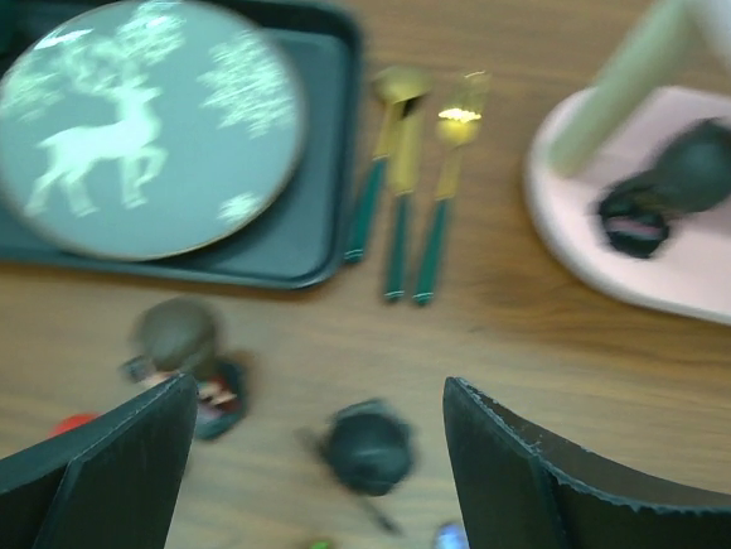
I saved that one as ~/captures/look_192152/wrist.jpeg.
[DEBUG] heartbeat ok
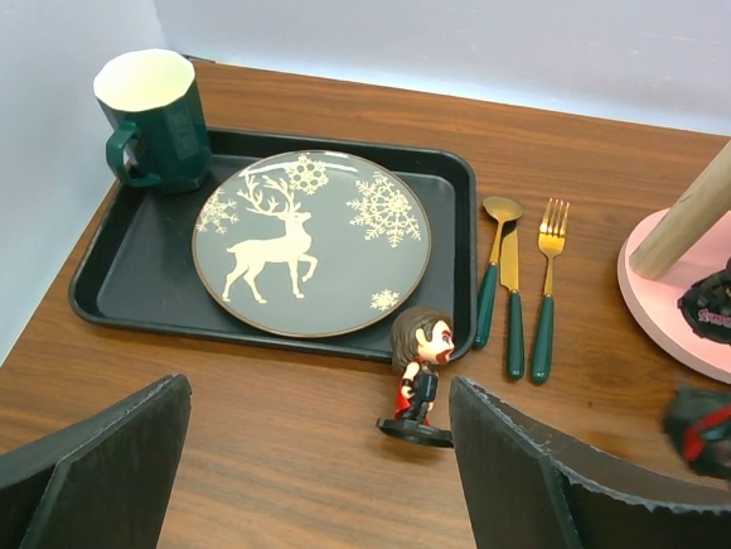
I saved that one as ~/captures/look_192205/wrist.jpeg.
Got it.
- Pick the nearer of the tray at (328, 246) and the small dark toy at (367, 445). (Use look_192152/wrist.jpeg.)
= small dark toy
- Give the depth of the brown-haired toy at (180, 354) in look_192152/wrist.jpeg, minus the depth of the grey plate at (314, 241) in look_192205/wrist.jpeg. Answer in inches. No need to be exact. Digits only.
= -9
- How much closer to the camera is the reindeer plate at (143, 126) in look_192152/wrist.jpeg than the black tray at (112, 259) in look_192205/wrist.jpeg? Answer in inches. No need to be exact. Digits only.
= 4
